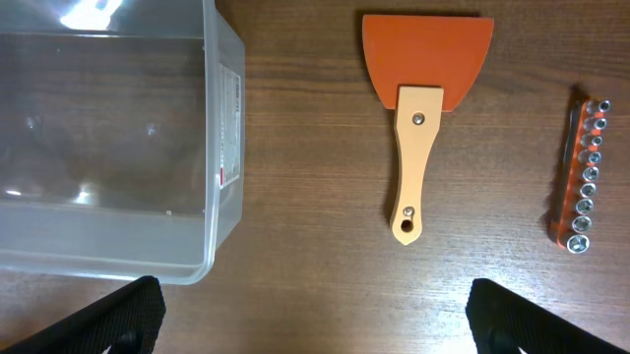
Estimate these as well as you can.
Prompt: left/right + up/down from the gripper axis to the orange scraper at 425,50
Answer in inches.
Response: Right 3.4 inches and up 2.3 inches.

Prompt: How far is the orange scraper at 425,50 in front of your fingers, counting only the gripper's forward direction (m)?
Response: 0.194 meters.

